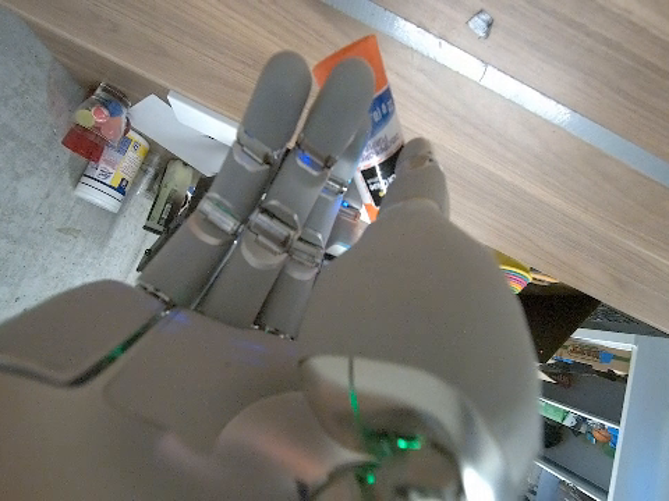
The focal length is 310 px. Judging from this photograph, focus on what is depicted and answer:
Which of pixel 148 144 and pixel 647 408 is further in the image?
pixel 647 408

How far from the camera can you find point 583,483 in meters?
1.512

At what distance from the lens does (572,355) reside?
61.59 inches

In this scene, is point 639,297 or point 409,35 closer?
point 409,35

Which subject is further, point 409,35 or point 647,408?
point 647,408

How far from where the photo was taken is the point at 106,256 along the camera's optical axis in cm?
109.8

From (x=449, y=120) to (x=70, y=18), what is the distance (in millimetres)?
482

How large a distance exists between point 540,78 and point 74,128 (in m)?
0.846

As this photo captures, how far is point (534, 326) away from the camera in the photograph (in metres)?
0.696

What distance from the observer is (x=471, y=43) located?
0.234 meters

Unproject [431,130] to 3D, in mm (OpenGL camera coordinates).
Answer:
(101, 116, -329)

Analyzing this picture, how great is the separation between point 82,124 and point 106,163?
19.0cm

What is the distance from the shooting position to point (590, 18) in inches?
7.68

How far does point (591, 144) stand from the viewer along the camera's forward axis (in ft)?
0.900

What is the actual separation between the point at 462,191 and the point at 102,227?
1112 mm

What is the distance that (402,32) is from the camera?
24.6 centimetres

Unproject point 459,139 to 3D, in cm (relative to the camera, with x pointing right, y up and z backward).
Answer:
(12.9, 10.6, -32.8)
